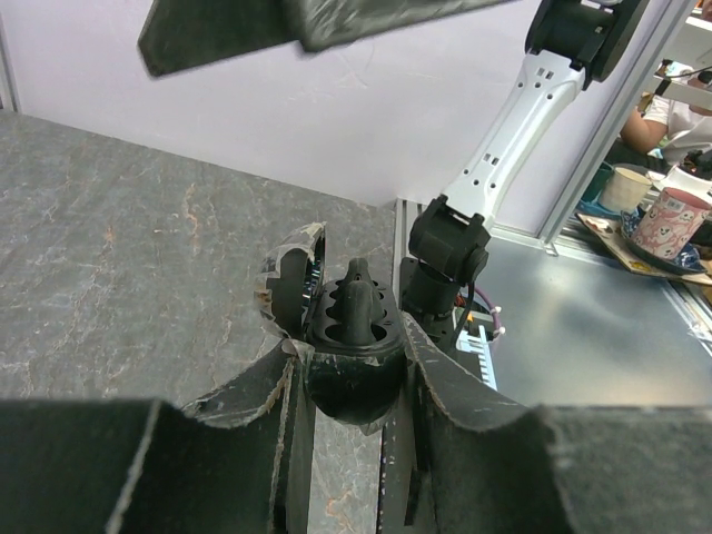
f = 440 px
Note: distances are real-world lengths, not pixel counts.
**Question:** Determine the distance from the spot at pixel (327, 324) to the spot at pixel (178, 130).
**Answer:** Roughly 77.9 cm.

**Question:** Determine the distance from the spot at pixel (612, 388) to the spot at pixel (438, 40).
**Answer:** Roughly 55.7 cm.

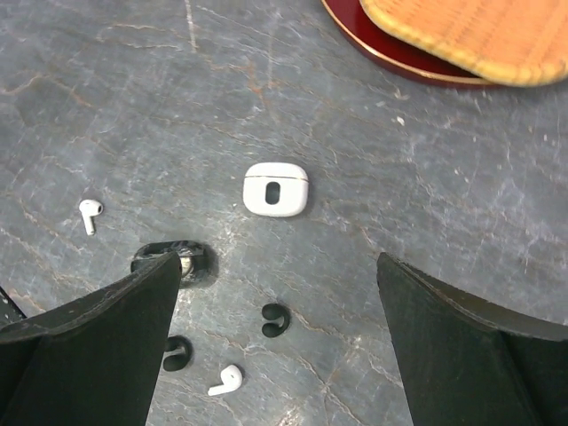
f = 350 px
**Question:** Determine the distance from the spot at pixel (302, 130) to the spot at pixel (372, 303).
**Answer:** Roughly 16.1 cm.

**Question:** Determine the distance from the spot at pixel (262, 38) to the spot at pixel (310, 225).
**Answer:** Roughly 19.0 cm.

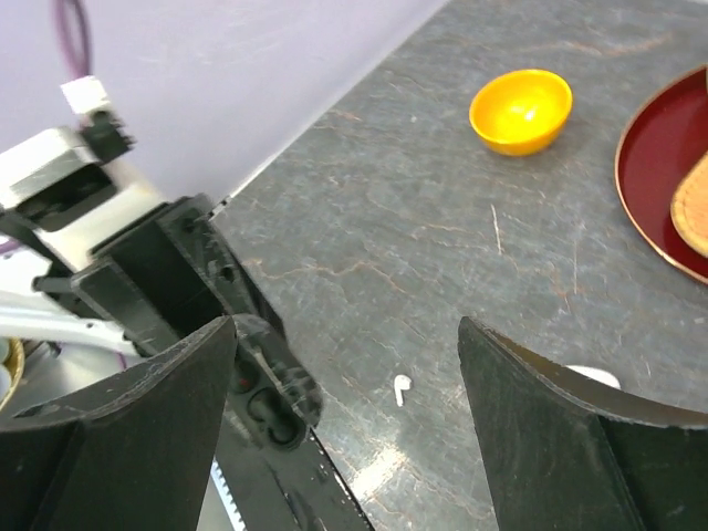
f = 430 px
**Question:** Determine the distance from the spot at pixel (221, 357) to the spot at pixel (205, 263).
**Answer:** Roughly 10.6 cm.

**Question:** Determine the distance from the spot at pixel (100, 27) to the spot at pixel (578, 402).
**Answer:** Roughly 67.8 cm.

